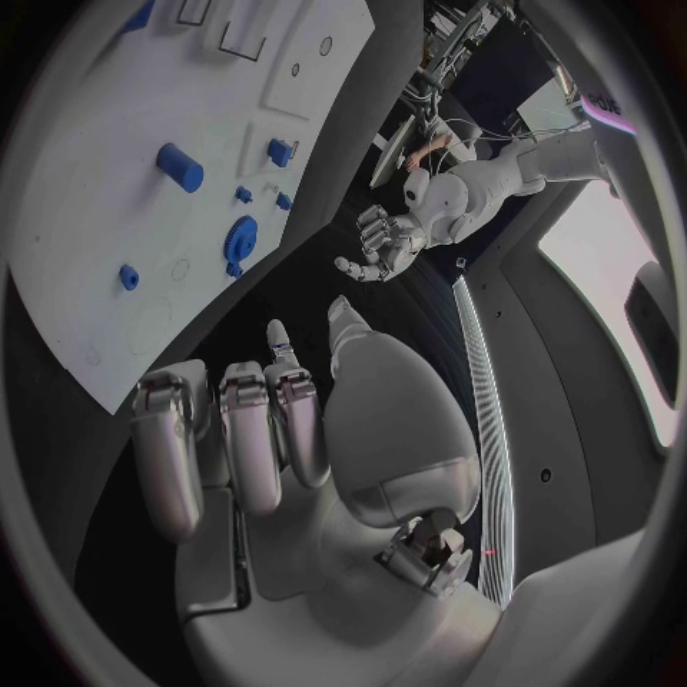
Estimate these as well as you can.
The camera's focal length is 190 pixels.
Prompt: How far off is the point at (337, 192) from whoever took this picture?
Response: Approx. 57.3 centimetres.

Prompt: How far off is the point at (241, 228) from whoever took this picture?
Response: Approx. 22.1 centimetres.

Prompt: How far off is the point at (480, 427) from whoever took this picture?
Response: Approx. 142.1 centimetres.

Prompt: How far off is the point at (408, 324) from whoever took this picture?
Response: Approx. 142.8 centimetres.

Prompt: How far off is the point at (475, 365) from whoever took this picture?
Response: Approx. 179.6 centimetres.

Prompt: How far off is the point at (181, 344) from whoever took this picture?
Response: Approx. 23.7 centimetres.

